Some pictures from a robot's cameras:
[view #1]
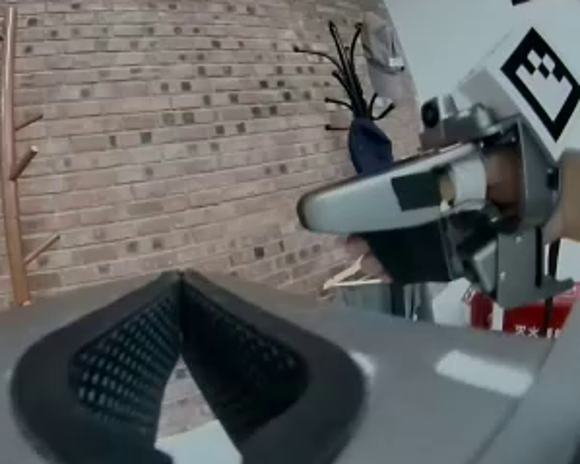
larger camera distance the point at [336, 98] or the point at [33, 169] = point at [336, 98]
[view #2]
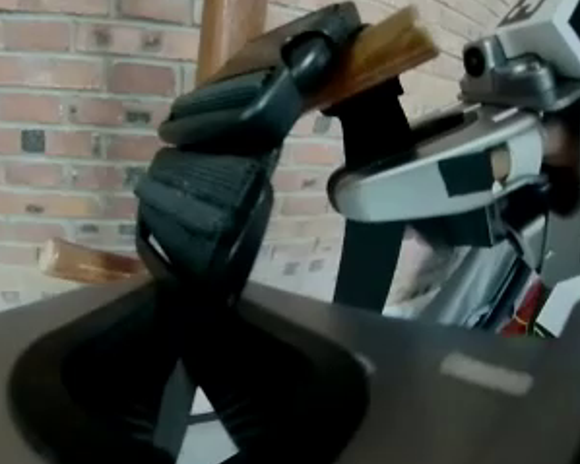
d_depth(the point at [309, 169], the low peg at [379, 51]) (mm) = 543
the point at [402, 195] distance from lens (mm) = 143
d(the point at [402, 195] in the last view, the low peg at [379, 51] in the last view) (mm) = 73
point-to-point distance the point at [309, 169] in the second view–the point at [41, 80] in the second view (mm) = 536
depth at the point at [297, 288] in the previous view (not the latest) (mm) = 1228
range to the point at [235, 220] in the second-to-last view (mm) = 1045
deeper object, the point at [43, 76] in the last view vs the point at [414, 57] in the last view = point at [43, 76] in the last view
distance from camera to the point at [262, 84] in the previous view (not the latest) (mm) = 1083
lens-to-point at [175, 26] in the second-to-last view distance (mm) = 840
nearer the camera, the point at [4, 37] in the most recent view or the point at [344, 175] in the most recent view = point at [344, 175] in the most recent view
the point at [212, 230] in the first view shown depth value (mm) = 996
